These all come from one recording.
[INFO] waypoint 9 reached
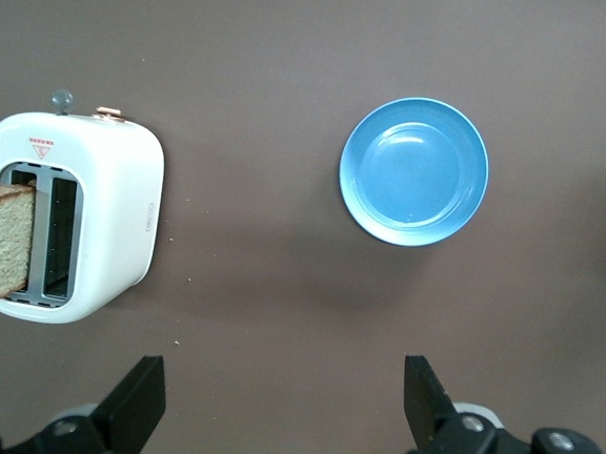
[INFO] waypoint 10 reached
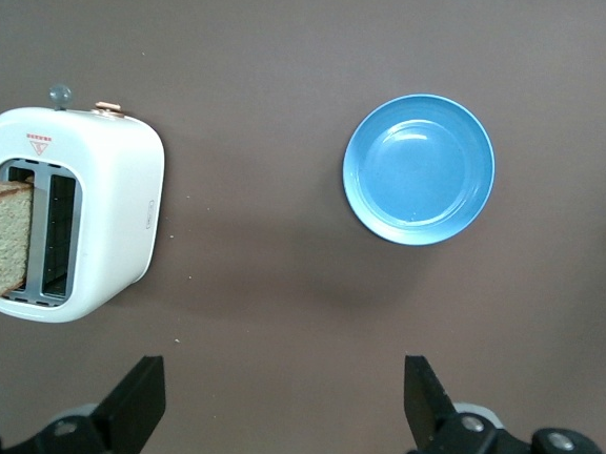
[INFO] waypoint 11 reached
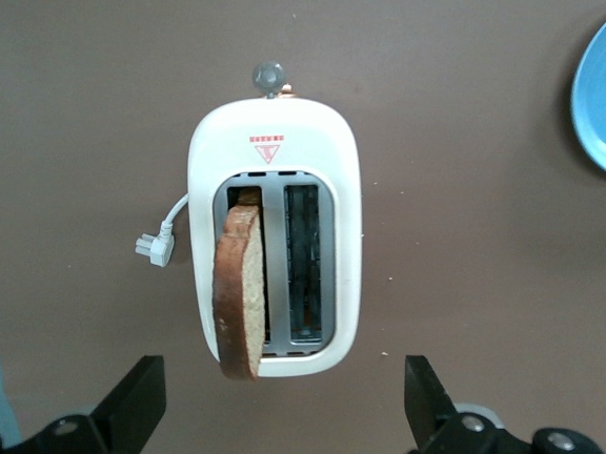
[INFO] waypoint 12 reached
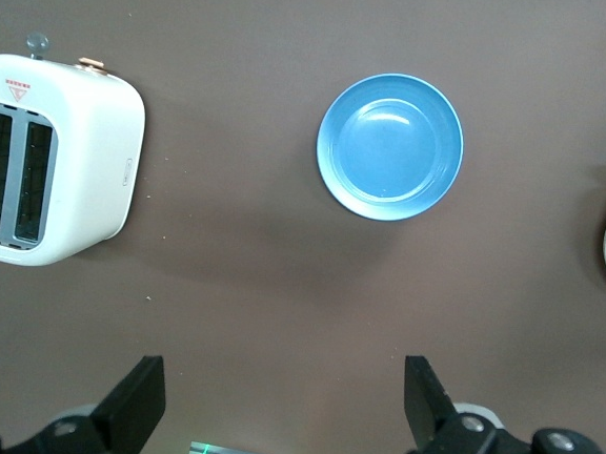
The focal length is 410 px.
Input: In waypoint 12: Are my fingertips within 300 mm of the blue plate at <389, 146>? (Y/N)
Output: N
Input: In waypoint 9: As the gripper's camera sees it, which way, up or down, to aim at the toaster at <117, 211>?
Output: up
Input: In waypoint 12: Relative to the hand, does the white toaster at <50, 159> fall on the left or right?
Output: left
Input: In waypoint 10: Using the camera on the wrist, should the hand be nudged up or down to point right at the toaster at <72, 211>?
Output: up
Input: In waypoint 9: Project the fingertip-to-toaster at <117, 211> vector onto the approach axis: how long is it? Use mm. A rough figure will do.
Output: about 281 mm
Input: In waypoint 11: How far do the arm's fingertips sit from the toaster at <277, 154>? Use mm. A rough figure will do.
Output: about 162 mm
